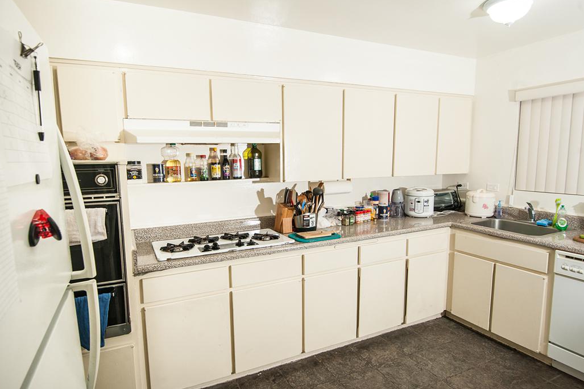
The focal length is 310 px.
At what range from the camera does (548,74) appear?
2891 mm

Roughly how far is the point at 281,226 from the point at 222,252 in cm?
65

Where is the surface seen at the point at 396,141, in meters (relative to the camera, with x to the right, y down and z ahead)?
(0.96, -0.48, 2.94)

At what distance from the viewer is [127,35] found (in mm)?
2022

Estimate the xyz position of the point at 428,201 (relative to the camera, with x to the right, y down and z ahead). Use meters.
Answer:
(1.31, 0.07, 3.11)

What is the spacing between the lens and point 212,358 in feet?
6.68

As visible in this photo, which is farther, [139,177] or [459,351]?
[459,351]

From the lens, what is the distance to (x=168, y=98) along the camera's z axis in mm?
2042

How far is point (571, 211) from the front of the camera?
2.77 meters

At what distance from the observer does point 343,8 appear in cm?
220

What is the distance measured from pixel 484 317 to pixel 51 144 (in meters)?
3.16

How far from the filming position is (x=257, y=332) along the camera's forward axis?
216 cm

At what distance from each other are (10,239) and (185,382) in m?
1.87

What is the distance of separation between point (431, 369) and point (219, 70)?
267 cm

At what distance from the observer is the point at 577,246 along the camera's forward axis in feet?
7.21

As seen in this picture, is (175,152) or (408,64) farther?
(408,64)

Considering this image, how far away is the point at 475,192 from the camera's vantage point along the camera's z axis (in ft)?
10.4

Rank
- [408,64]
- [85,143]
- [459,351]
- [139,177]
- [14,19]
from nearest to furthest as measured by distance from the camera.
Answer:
[14,19] → [85,143] → [139,177] → [459,351] → [408,64]

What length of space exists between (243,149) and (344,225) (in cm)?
112

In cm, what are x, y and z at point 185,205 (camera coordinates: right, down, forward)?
(-85, 9, 243)

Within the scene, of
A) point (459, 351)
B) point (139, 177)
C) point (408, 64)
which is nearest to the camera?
point (139, 177)

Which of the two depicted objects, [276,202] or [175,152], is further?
[276,202]

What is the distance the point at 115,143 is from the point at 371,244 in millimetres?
2005
